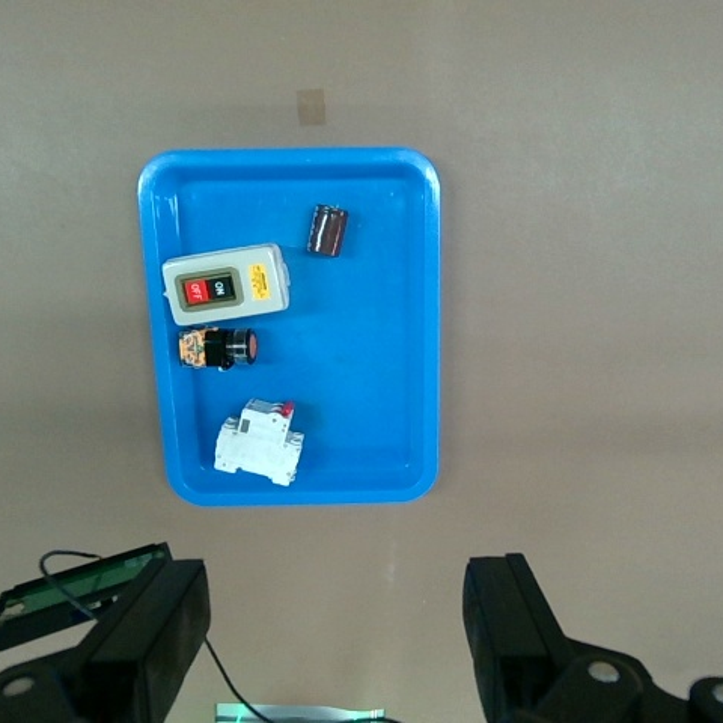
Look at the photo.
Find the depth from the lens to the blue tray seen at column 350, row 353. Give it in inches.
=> 22.4 inches.
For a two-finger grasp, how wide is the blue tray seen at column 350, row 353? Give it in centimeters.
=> 26.1 centimeters.
